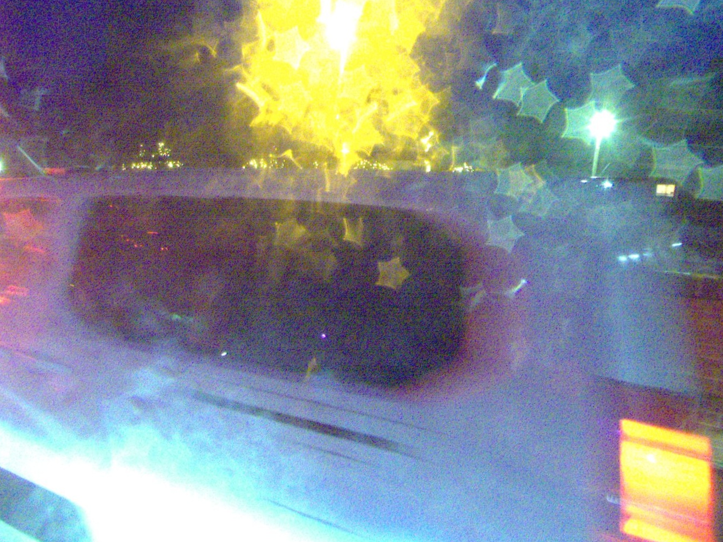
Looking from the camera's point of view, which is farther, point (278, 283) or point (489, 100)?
point (278, 283)

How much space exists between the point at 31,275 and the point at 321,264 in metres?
1.27

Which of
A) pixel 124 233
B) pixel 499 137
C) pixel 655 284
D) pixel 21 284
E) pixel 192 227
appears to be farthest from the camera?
pixel 21 284

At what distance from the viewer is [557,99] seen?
129 cm

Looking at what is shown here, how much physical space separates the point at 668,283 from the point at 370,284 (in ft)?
2.13

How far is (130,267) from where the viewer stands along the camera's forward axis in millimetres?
1911

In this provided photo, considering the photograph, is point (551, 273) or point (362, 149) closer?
point (551, 273)

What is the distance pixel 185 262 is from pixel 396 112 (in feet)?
2.91

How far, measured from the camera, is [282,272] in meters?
1.59

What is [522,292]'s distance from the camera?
1278 millimetres

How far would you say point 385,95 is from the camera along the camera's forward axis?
1.62 metres

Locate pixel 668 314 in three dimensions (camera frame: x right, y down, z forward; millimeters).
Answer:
(625, 87, 1178)

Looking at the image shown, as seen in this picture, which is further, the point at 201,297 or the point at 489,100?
the point at 201,297

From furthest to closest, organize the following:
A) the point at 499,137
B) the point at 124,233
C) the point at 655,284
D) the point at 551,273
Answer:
1. the point at 124,233
2. the point at 499,137
3. the point at 551,273
4. the point at 655,284

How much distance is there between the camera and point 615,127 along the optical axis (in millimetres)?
1248

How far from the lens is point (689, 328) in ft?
3.80

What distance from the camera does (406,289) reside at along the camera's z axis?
1398 millimetres

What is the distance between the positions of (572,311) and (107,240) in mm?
1653

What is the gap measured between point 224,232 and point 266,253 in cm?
22

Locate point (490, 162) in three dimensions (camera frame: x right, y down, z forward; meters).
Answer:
(0.34, -0.28, 1.50)

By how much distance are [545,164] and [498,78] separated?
25 centimetres

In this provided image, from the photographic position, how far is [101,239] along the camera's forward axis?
2022 millimetres

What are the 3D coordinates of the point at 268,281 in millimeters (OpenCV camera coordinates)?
(-271, 29, 1550)
